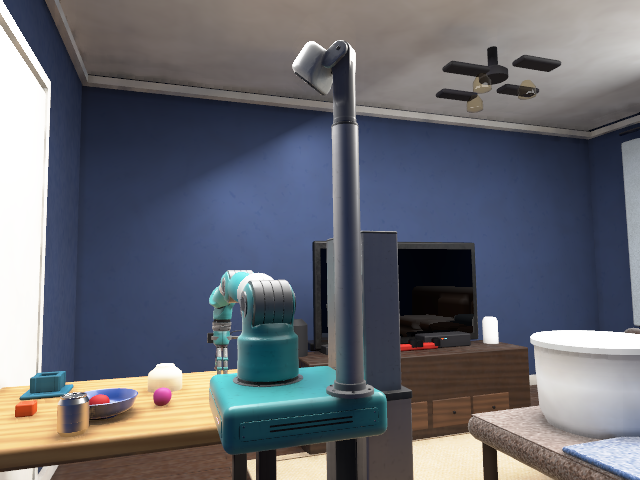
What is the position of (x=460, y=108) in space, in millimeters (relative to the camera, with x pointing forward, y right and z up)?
(4635, 1428, 1337)

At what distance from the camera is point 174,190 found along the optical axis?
3.880 m

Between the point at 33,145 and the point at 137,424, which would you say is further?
the point at 33,145

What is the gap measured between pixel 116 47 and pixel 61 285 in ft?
5.725

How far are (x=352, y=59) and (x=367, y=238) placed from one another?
35.6cm

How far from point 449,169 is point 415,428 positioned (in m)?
2.692

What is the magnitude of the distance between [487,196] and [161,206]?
3.312 meters

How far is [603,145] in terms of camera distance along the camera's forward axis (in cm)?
522.1

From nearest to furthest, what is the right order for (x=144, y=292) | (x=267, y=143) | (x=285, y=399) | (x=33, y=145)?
(x=285, y=399) → (x=33, y=145) → (x=144, y=292) → (x=267, y=143)

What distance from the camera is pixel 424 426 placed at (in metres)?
3.189

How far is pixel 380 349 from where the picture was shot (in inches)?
36.80

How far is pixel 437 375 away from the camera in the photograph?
3259 millimetres

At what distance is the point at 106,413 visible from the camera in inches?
46.19

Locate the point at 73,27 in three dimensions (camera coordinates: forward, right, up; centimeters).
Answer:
(304.6, -164.7, 142.0)

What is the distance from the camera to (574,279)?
518.3 cm

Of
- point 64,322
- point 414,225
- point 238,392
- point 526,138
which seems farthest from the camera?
point 526,138

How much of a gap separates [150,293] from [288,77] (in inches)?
84.27

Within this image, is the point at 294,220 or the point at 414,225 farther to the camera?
the point at 414,225

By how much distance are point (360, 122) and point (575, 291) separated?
3.123m

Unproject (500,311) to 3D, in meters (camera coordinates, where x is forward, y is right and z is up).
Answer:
(4.829, 1.912, -0.757)

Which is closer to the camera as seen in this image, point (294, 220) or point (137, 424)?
point (137, 424)

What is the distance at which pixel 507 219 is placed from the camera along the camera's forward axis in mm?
4955

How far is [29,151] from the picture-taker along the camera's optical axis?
1852 mm
